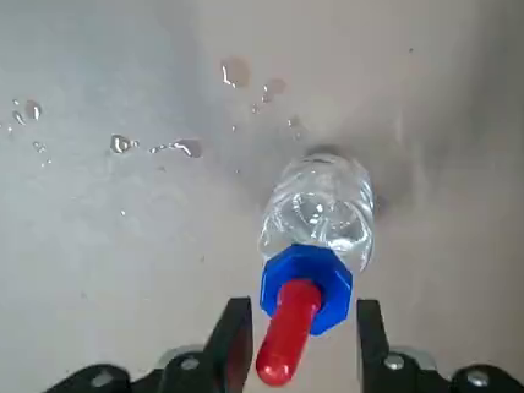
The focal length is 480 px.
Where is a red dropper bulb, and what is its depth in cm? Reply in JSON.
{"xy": [299, 300], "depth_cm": 16.4}
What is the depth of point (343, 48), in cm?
25.6
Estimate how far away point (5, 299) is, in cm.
31.7
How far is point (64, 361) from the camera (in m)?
0.328
